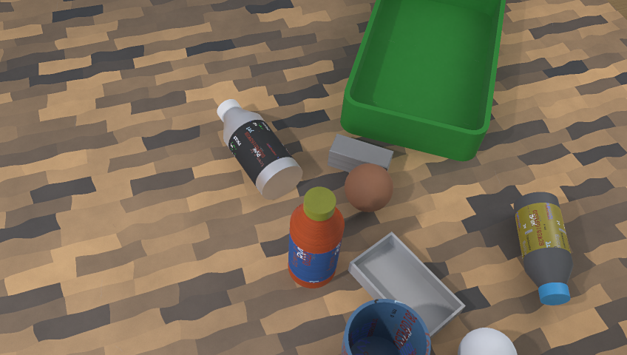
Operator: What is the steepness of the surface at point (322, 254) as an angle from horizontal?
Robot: 90°
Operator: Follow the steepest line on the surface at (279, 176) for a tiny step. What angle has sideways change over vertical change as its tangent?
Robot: 1°
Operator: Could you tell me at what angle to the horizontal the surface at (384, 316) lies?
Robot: 87°
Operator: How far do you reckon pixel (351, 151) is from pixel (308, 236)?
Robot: 0.186 m
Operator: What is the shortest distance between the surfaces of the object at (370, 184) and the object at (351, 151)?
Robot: 0.004 m
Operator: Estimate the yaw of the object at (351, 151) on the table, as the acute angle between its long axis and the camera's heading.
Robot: 75°
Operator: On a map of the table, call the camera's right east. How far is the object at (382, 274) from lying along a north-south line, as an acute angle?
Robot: 44°
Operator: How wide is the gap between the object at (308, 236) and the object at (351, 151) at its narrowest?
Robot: 0.112 m
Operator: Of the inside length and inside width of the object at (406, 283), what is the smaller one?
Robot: 0.058 m
